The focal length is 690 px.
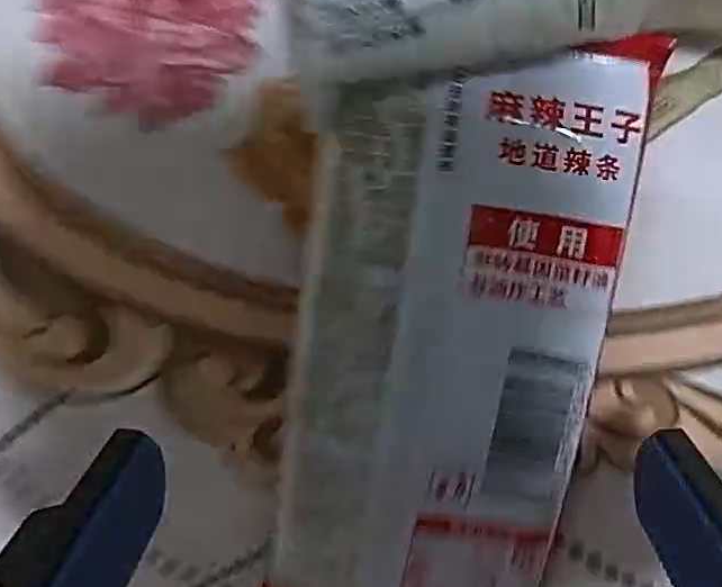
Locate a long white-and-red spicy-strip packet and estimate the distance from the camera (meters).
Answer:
(457,361), 0.123 meters

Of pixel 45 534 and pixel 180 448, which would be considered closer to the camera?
pixel 45 534

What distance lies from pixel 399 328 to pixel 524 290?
2.3 centimetres

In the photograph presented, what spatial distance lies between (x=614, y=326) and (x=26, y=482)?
134 millimetres

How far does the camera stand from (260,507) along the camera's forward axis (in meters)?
0.145

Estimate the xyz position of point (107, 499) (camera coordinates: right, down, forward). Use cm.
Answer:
(-4.4, 3.6, 11.0)

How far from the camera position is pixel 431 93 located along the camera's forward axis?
11.3 cm

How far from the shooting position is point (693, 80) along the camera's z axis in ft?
0.360

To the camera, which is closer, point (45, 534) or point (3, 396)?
point (45, 534)

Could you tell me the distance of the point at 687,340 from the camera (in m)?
0.121

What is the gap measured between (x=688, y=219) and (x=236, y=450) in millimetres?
101

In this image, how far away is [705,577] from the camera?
0.272ft

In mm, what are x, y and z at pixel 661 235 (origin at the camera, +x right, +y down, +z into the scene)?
(54, -10, 116)

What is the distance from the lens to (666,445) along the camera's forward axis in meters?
0.103

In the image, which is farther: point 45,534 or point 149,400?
point 149,400

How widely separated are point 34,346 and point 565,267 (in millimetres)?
109

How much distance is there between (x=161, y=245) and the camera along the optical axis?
12.9 centimetres

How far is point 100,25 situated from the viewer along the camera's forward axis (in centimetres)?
12.0
